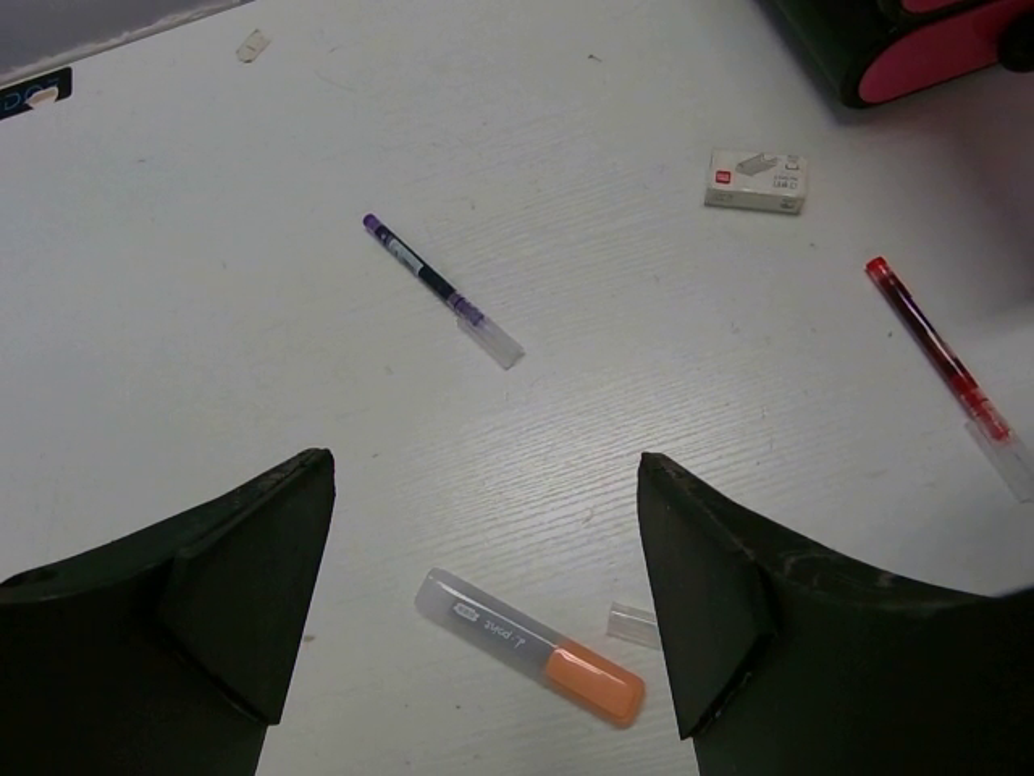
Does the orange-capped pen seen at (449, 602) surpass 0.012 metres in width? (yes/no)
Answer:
Yes.
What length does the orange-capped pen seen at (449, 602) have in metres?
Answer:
I'd say 0.120 metres.
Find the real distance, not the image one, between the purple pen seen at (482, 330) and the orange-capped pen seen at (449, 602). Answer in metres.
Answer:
They're about 0.153 metres apart.
